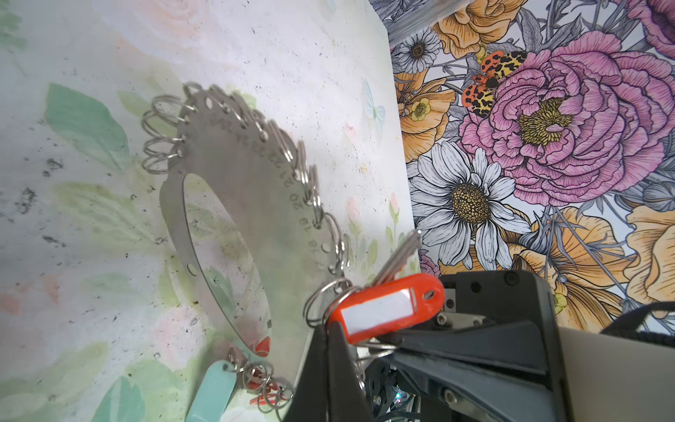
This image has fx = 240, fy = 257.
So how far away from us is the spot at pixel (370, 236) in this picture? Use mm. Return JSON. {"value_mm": 421}
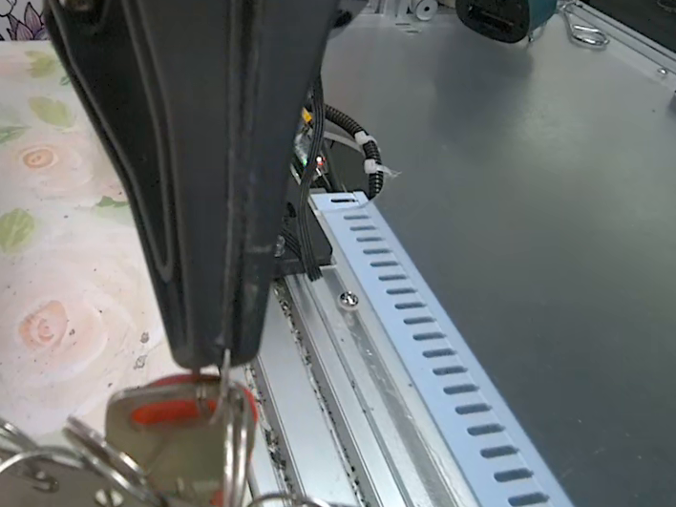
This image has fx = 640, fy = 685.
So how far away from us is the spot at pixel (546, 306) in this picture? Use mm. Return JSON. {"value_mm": 394}
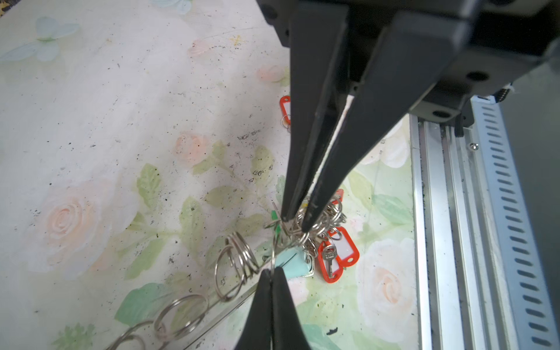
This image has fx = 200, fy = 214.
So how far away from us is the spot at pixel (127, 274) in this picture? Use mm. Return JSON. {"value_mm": 199}
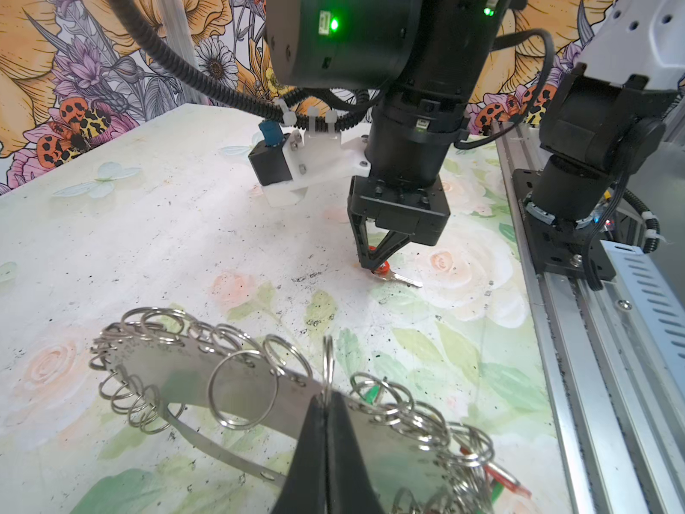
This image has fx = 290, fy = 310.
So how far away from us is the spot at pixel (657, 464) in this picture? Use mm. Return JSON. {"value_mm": 201}
